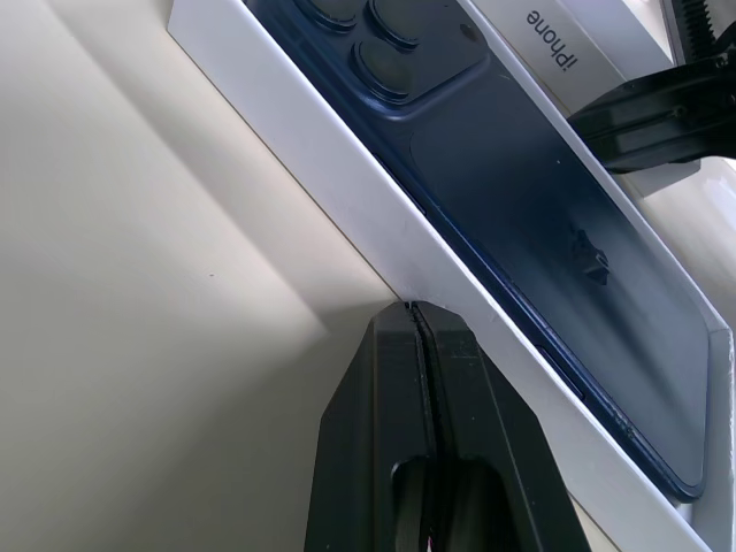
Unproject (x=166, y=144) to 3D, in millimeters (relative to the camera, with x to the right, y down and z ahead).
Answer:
(-40, -27, 88)

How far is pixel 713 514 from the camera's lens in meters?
0.108

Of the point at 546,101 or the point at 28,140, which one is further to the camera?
the point at 546,101

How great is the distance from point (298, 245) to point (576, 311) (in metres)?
0.065

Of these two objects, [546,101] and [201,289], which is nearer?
[201,289]

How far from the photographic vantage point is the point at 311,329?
93mm

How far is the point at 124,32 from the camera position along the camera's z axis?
3.72 inches

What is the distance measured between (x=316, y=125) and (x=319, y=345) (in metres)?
0.045

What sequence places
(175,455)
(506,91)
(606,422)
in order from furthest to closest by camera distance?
1. (506,91)
2. (606,422)
3. (175,455)

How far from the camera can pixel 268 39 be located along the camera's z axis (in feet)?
0.290

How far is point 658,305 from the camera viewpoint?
14.0cm

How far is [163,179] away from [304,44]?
0.040 m

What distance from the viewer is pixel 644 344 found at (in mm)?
120

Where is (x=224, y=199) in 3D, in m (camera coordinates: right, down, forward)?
(-0.029, -0.016, 0.091)

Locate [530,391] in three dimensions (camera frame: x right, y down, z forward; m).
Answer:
(0.033, 0.023, 0.092)

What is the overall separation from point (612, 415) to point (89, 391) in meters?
0.101

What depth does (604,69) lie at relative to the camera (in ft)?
0.674

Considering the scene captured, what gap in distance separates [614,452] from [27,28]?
14.4 cm

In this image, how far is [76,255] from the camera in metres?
0.076

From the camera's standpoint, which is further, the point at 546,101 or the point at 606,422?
the point at 546,101

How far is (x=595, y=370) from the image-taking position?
0.099 m

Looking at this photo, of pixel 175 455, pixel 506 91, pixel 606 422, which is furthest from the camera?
pixel 506 91
